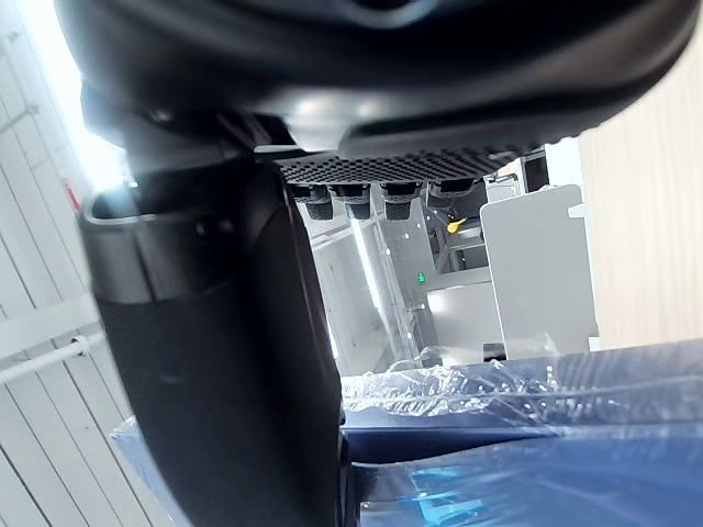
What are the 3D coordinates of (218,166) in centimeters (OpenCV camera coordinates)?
(-2.1, -1.6, 5.1)

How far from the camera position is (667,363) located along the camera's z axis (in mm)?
83

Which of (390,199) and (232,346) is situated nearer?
(232,346)

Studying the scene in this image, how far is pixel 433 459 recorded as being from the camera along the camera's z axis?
9.1 centimetres

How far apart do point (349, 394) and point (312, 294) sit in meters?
0.05

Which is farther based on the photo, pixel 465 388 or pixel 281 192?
pixel 465 388

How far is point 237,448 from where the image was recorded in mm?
56

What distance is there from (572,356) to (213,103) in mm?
104

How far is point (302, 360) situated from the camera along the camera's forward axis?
64 mm

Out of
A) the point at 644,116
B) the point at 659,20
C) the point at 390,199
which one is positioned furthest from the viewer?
the point at 644,116

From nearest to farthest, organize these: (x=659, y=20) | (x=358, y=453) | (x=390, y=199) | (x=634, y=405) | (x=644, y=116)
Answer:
1. (x=659, y=20)
2. (x=634, y=405)
3. (x=358, y=453)
4. (x=390, y=199)
5. (x=644, y=116)

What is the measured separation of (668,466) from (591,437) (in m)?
0.02

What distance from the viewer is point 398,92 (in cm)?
4.9

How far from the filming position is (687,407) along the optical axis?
0.08m

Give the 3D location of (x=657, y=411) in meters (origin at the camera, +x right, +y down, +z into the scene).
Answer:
(0.070, 0.033, 0.077)

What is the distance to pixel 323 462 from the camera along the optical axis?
0.226 ft

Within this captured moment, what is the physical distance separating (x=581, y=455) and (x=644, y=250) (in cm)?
34.8

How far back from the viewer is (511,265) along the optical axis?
1.11 m

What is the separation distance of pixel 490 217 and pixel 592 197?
0.63 m

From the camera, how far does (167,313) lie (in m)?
0.05

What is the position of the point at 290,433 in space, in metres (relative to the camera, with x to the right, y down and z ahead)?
(-0.012, 0.030, 0.060)

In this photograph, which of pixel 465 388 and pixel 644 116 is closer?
pixel 465 388

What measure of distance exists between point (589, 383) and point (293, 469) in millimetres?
74
